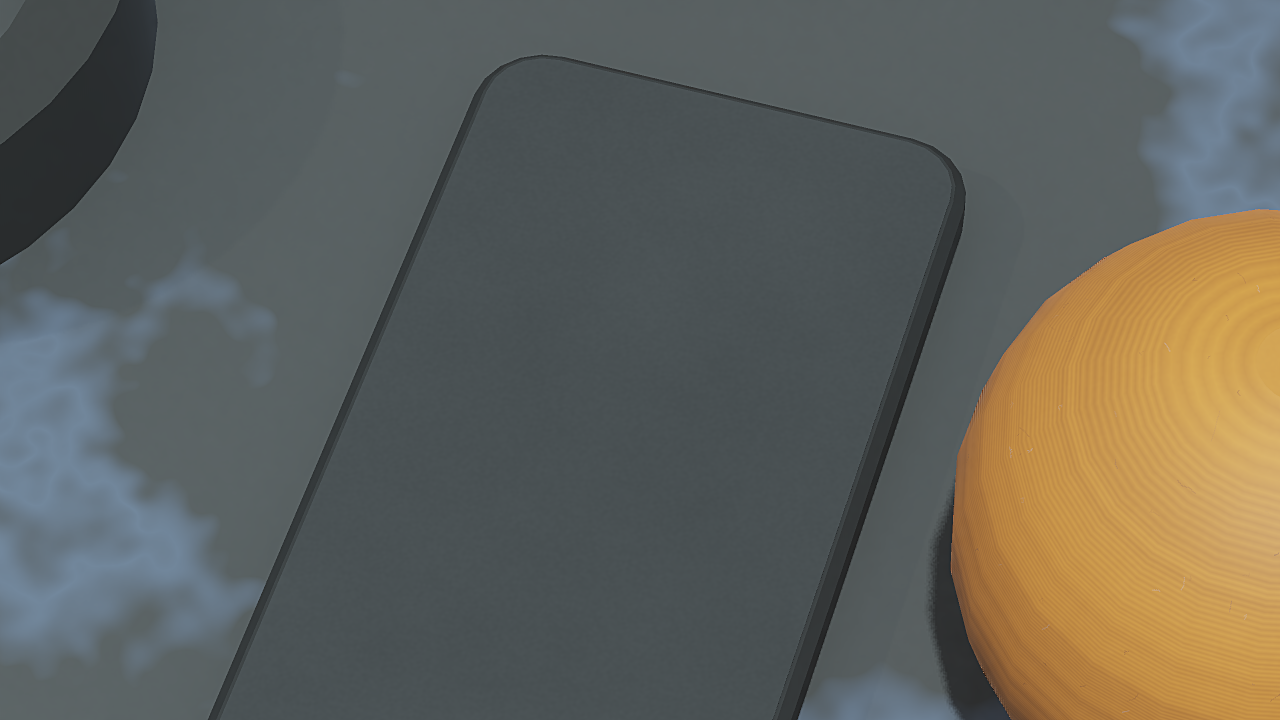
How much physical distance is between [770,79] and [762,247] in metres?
0.037

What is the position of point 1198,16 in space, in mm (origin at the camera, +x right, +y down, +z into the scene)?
(81, -50, 611)

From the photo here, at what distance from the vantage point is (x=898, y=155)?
58.8 cm

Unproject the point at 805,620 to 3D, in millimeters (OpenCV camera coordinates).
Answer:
(21, 34, 545)

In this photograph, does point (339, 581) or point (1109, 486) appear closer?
point (1109, 486)

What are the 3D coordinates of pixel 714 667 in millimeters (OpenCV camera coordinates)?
(10, 39, 542)

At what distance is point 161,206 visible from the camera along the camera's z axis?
59.6cm

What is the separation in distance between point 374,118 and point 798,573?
101 millimetres

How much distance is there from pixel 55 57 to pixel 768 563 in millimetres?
122

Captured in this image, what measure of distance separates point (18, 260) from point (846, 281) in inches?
4.56

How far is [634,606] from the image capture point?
547 millimetres

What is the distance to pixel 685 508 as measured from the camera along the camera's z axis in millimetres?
556

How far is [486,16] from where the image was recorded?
614mm

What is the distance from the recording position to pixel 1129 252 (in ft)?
1.682

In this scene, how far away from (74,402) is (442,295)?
5.2 centimetres

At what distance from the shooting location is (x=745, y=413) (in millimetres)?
564

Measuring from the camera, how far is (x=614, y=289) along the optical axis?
576mm

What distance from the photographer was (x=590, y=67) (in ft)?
1.961

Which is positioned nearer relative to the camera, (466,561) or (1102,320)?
(1102,320)

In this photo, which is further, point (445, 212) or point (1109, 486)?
point (445, 212)

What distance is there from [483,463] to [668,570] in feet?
0.097
